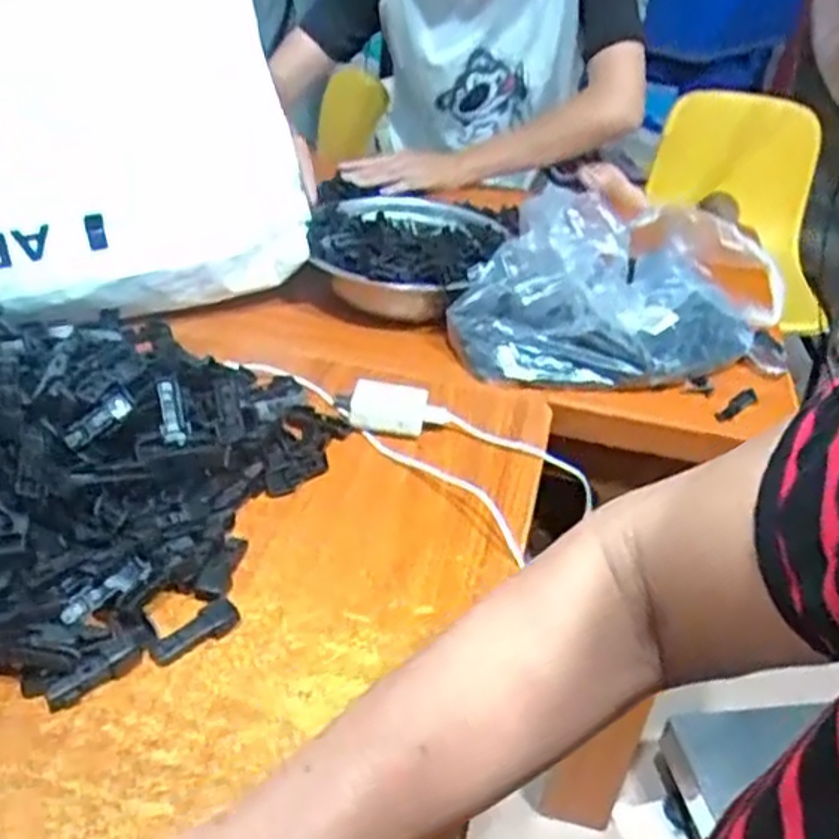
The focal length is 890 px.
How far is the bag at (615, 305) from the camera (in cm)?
77.9
